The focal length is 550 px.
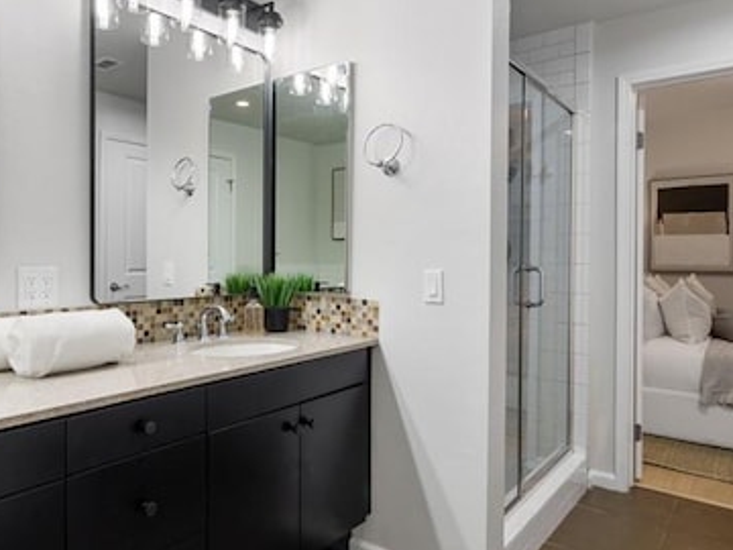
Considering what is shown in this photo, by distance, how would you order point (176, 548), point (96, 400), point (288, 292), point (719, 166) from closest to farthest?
point (96, 400)
point (176, 548)
point (288, 292)
point (719, 166)

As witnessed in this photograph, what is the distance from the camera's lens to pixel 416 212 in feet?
6.81

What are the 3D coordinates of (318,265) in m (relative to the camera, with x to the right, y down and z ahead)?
(-0.22, -0.04, 2.40)

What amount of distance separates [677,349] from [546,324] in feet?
5.08

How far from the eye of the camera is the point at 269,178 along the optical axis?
246cm

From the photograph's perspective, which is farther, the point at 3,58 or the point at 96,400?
the point at 3,58

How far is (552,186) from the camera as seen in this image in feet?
9.82

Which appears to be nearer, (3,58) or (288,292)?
(3,58)

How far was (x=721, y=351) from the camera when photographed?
151 inches

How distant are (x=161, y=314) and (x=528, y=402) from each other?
1.75 m

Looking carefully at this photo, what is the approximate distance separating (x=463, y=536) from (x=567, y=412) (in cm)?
139

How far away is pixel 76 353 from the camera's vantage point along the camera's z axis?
1413 millimetres

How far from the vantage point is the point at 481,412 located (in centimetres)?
196

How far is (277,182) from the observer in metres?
2.48

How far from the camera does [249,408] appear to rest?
163 cm

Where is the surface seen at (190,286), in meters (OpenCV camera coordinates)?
(-0.73, 0.04, 2.16)

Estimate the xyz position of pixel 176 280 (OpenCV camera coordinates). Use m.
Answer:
(-0.76, 0.02, 2.10)

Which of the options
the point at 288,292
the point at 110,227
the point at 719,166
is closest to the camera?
the point at 110,227

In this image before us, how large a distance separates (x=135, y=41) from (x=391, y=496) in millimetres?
1956

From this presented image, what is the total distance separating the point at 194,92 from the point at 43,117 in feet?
2.25

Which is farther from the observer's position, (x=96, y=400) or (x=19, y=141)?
(x=19, y=141)

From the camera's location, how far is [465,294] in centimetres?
197

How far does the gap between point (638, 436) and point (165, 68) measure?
2.99 meters
